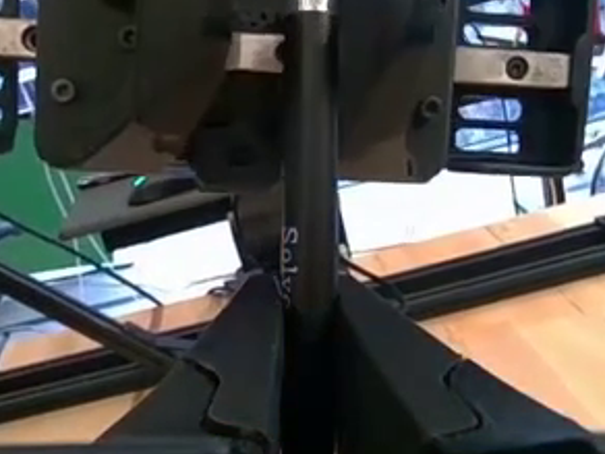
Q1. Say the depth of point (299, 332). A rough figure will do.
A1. Roughly 9cm from the viewpoint.

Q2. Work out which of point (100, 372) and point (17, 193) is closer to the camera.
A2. Should be point (100, 372).

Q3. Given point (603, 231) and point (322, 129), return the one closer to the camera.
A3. Closer: point (322, 129)

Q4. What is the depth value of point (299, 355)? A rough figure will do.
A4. Its depth is about 9cm.

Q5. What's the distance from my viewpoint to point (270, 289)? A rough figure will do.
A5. Around 10cm.

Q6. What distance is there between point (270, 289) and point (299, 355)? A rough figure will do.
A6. Best guess: 1cm.

